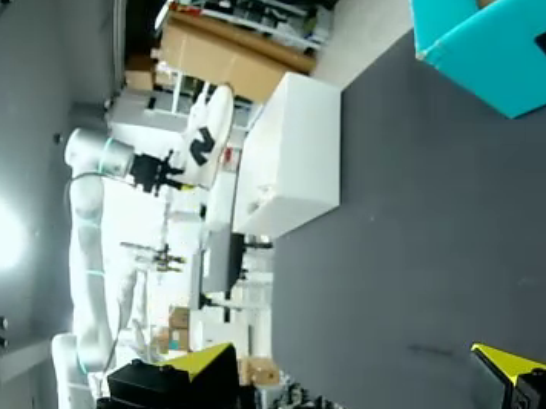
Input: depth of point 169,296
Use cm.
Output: 432.7 cm.
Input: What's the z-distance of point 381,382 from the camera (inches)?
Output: 17.1 in.
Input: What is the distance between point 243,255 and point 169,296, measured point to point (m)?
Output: 2.968 m.
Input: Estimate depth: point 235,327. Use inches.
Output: 152.6 in.
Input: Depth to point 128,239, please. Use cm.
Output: 450.9 cm.
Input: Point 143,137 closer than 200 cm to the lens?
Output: No.
